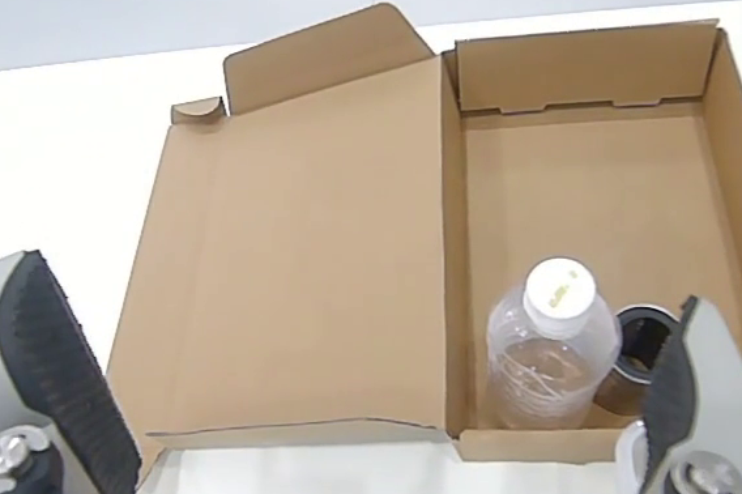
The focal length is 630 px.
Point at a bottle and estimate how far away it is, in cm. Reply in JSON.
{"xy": [555, 337], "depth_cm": 28.4}
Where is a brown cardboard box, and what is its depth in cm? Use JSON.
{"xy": [340, 222], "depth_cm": 47.0}
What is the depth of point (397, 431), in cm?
41.7
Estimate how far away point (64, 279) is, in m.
0.545
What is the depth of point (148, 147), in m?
0.598
